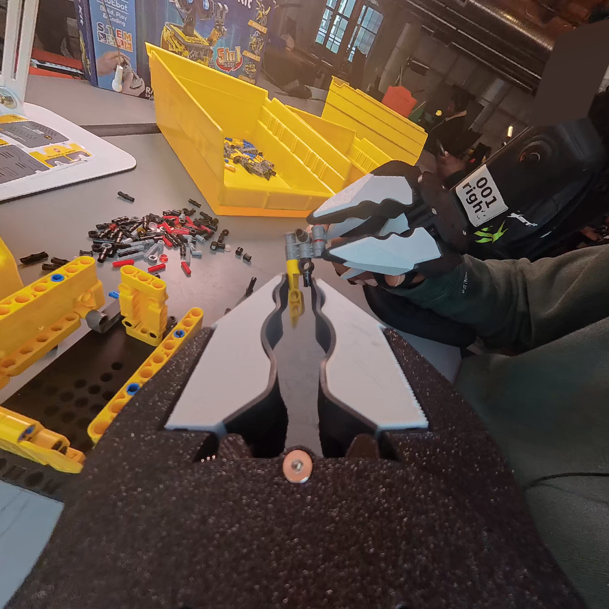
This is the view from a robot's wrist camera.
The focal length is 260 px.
For this image, determine the depth of the spot at pixel (177, 506). I'd estimate 0.046 meters.
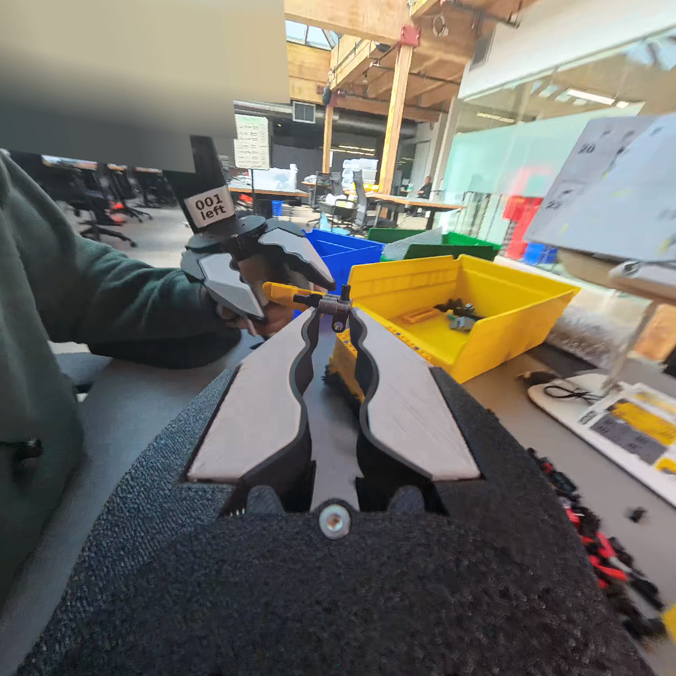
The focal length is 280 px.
For this image, determine the depth of the spot at pixel (92, 414). I'd estimate 0.268 meters.
